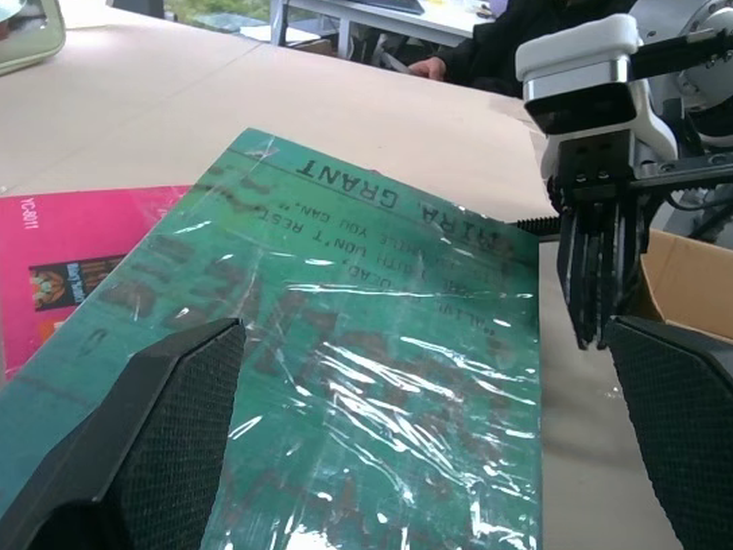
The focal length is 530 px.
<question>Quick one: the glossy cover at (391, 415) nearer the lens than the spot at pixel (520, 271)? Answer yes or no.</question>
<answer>Yes</answer>
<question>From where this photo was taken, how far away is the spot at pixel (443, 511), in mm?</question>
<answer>156 mm</answer>
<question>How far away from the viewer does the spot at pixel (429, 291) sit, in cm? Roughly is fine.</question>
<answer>23 cm</answer>
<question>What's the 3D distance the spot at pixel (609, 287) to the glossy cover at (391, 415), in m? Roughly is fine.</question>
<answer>0.13 m</answer>
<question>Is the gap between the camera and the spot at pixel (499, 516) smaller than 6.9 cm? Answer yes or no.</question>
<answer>No</answer>
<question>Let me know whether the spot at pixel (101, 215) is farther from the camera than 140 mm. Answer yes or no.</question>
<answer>Yes</answer>
